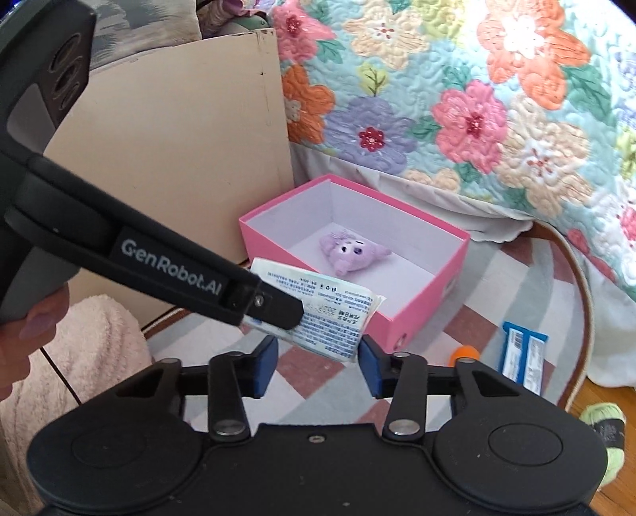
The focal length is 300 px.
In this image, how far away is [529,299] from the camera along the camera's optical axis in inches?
15.52

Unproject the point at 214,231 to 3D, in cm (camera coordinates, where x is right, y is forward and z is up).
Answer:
(-16.4, 45.6, 7.2)

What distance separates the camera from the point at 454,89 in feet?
1.231

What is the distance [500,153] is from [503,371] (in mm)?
306

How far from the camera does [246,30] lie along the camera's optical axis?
0.392m

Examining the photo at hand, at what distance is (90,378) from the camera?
0.726ft

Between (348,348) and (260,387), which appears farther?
(348,348)

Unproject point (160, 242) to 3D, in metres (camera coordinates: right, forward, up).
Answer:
(-0.039, 0.067, 0.008)

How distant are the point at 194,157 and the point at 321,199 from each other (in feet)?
0.832

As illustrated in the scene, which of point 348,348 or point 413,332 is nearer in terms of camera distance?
point 348,348

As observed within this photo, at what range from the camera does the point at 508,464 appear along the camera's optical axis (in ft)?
0.127

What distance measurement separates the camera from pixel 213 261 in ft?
0.261

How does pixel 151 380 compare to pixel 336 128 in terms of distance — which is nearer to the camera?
pixel 151 380

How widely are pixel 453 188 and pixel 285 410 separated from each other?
43.0 cm

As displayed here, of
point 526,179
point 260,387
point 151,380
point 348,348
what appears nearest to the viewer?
point 151,380

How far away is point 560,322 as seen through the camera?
342mm

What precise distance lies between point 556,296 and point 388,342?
314 millimetres

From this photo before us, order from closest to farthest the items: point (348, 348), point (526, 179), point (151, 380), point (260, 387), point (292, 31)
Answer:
point (151, 380) < point (260, 387) < point (348, 348) < point (526, 179) < point (292, 31)

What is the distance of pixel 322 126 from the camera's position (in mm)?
485

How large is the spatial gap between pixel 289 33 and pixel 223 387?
22.47 inches

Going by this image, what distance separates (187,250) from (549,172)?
41.4cm

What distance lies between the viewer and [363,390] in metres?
0.345

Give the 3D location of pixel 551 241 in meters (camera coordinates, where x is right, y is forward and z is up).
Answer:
(0.366, 0.351, 0.053)
